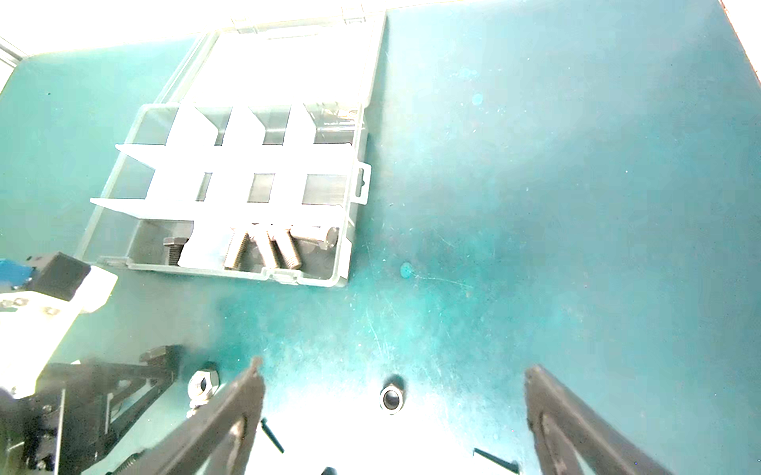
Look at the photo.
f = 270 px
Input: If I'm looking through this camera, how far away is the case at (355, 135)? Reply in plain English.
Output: The distance from the camera to the case at (355, 135) comes out to 290 mm.
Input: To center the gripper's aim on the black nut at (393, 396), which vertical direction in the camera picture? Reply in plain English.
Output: For pointing at the black nut at (393, 396), the required shift in the wrist image is down.
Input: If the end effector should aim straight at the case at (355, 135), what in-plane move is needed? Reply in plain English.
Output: For the TCP to aim directly at the case at (355, 135), the required in-plane correction is 35 mm to the left and 43 mm up.
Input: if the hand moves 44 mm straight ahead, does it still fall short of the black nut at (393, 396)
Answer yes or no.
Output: Yes.
